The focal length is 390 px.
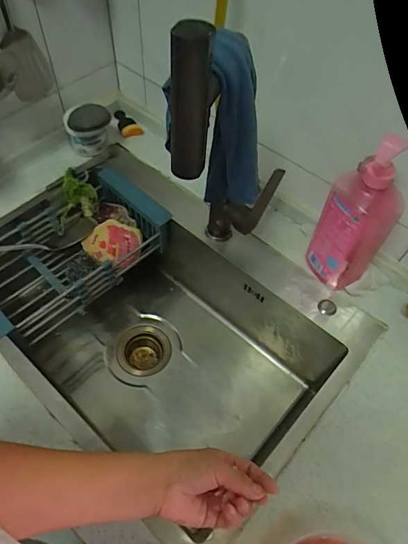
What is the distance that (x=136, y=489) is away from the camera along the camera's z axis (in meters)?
0.346

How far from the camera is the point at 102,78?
0.846 meters

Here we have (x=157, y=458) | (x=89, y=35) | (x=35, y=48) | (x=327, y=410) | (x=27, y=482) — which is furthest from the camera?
(x=89, y=35)

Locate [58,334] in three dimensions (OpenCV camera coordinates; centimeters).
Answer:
(-31.7, 13.8, 82.9)

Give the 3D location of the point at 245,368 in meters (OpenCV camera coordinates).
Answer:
(0.085, 0.199, 0.792)

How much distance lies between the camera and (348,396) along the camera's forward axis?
1.851 feet

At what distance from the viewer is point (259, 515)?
472 millimetres

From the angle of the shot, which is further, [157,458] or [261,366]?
[261,366]

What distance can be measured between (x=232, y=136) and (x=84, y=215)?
47.6 centimetres

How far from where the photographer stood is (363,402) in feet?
1.836

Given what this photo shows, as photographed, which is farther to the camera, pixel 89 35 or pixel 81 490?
pixel 89 35

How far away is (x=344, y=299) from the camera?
662 millimetres

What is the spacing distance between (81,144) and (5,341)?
1.399 feet

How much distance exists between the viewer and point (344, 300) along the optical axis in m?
0.662

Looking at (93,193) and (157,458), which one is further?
(93,193)

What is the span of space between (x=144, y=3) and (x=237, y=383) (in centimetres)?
74.2

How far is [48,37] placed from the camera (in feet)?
2.191

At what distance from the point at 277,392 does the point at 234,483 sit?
416 mm

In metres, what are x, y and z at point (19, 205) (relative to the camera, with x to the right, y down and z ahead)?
(-0.359, -0.128, 0.746)

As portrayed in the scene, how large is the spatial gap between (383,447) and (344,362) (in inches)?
4.91

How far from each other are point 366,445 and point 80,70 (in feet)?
2.726

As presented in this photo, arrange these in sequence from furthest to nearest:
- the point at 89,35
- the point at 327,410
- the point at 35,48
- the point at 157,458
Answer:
the point at 89,35, the point at 35,48, the point at 327,410, the point at 157,458

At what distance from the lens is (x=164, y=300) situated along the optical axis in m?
0.940
